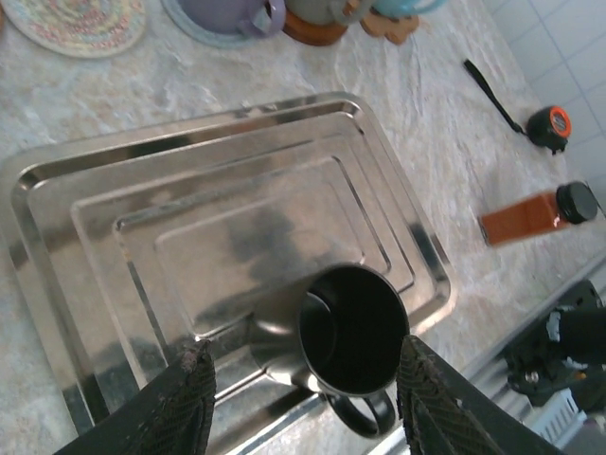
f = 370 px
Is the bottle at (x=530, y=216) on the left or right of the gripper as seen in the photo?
right

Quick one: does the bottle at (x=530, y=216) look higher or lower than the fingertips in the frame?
higher

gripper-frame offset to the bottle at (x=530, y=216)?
23.9 cm to the right, then 9.4 cm down, then 28.2 cm forward

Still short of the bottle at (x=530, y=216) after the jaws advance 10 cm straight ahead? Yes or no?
yes

